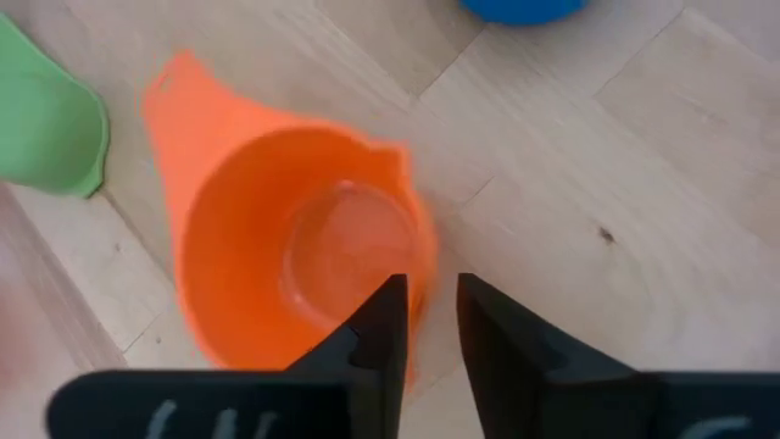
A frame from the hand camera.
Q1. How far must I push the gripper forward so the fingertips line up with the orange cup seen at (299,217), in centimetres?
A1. Something like 5.4 centimetres.

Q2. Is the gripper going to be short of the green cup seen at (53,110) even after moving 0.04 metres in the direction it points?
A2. yes

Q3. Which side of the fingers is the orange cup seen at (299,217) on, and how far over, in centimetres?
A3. About 4.8 centimetres left.

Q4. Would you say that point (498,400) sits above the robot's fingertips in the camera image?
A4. No.

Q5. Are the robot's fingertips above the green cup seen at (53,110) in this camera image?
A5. No.

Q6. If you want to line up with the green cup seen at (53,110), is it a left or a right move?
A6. Left.

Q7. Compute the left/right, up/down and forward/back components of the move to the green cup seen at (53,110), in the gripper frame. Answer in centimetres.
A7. You'd move 17.0 centimetres left, 4.0 centimetres up and 9.4 centimetres forward.

